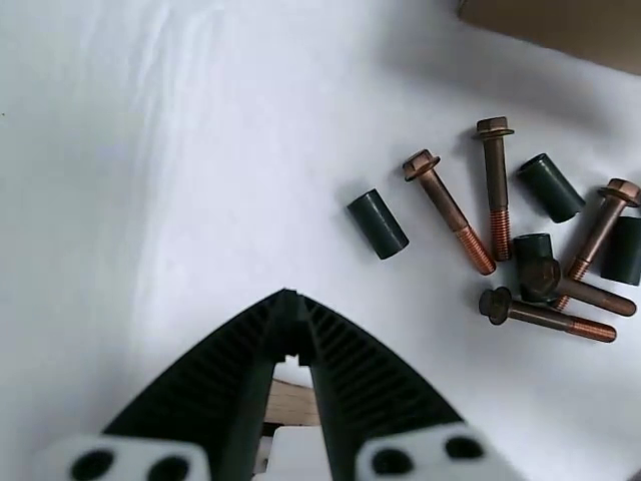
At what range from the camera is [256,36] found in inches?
9.43

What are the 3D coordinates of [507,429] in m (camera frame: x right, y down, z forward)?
(0.101, 0.102, 0.246)

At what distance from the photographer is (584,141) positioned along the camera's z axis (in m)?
0.24

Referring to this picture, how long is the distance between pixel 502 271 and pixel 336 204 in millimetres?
96

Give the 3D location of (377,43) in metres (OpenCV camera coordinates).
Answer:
(0.029, -0.104, 0.240)

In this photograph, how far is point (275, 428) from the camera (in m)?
0.24

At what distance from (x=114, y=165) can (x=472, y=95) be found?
0.634 feet

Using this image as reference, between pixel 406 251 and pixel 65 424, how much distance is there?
20.5cm

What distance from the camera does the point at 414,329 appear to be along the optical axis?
24.4cm

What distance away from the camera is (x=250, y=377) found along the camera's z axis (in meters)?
0.10

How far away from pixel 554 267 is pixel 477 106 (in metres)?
0.09

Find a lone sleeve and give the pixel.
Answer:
(378, 223)

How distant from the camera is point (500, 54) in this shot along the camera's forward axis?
0.24 meters

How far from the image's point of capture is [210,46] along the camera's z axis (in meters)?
0.24

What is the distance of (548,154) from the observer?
242mm
